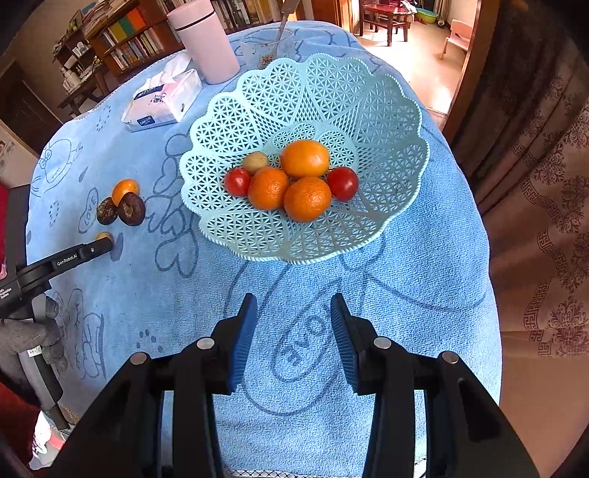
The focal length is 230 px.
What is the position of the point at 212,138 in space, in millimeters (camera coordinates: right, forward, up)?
(-85, 215, 105)

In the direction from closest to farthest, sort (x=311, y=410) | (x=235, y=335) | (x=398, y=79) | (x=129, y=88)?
(x=235, y=335) → (x=311, y=410) → (x=398, y=79) → (x=129, y=88)

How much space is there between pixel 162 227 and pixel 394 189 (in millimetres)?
235

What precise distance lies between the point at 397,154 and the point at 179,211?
0.225 metres

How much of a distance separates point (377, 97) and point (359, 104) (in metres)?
0.023

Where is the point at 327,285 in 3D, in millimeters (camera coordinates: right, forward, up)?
(27, 183, -38)

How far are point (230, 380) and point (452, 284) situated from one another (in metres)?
0.163

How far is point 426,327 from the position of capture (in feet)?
0.481

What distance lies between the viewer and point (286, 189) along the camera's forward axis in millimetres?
189

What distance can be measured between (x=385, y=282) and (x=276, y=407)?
0.138 metres

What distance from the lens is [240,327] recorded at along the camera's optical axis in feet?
0.301

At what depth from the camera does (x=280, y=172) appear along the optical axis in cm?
19.0

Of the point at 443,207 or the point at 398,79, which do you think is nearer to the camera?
the point at 443,207

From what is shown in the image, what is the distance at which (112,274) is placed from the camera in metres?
0.225

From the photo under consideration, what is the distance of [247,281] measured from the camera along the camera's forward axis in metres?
0.196

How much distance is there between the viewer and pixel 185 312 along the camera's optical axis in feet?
0.644

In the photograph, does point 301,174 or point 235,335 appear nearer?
point 235,335

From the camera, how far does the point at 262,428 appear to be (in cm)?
14.8

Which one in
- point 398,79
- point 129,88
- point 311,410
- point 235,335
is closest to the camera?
point 235,335

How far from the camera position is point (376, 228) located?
0.469ft

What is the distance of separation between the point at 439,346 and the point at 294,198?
16.2 centimetres

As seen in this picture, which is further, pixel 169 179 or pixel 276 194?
pixel 169 179

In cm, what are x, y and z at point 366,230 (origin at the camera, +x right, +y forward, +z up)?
(4.9, 15.2, 0.6)
